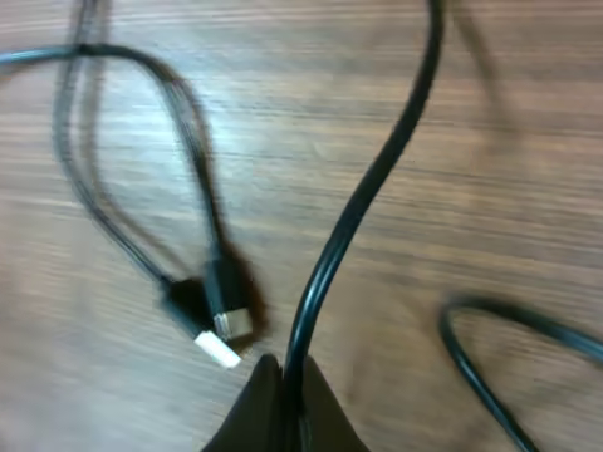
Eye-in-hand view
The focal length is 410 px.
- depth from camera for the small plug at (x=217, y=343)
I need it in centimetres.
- 12.2 centimetres
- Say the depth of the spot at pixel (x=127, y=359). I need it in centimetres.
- 13.8 centimetres
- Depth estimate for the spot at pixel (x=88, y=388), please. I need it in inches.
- 5.7 inches
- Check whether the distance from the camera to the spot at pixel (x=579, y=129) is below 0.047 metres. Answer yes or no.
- no
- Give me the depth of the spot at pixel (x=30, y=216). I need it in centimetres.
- 14.7 centimetres
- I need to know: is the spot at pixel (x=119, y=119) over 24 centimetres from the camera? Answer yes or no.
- no
